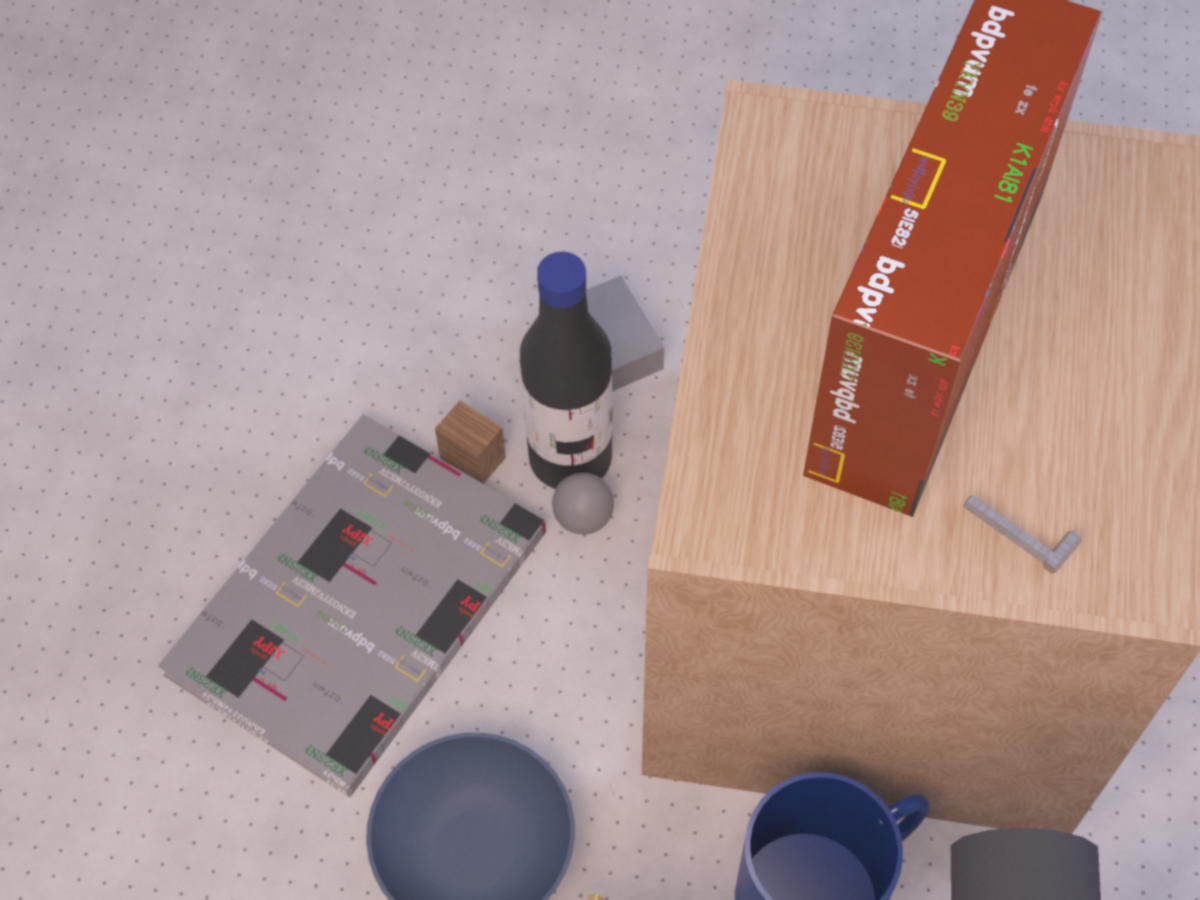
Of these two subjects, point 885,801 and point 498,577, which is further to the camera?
point 498,577

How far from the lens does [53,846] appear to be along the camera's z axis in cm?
120.8

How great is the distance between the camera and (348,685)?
1.240 meters

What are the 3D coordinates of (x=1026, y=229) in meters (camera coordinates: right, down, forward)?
(0.228, -0.118, 1.008)

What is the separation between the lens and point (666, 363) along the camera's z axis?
54.22 inches

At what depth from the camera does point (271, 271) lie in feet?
4.656

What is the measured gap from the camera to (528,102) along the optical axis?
4.902ft

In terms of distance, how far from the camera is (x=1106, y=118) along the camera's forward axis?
4.859ft

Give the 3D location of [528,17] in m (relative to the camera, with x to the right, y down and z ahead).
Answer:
(-0.058, -0.352, 1.536)

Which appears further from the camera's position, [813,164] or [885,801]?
[885,801]

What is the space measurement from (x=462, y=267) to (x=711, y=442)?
1.587ft

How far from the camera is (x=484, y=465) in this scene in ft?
4.305

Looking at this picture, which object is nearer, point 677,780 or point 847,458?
point 847,458

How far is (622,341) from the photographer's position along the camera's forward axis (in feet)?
4.433

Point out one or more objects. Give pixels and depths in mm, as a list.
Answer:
- mug [825, 841]: 1201 mm
- book [354, 603]: 1269 mm

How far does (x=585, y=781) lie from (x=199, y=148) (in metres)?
0.598

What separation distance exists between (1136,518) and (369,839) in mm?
507

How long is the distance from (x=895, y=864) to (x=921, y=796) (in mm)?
51
